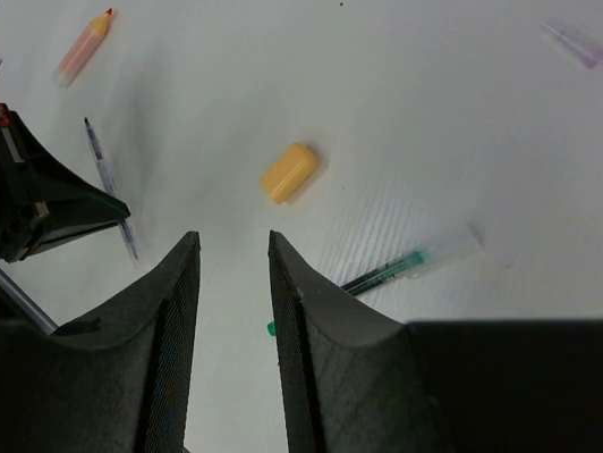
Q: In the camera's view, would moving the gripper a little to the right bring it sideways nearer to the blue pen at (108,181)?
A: no
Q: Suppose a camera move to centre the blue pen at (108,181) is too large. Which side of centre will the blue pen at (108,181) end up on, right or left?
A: right
